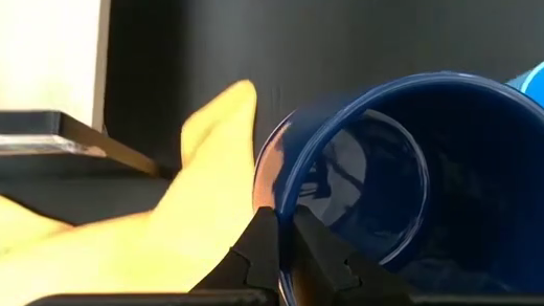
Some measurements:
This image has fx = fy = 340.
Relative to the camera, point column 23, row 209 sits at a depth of 293 mm.
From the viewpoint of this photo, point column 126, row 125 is 321 mm away.
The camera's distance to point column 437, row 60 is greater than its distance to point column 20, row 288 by 84 mm.
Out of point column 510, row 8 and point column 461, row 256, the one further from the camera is point column 510, row 8.
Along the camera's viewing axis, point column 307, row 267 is 76 mm out.
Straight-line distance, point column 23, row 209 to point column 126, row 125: 120 mm.
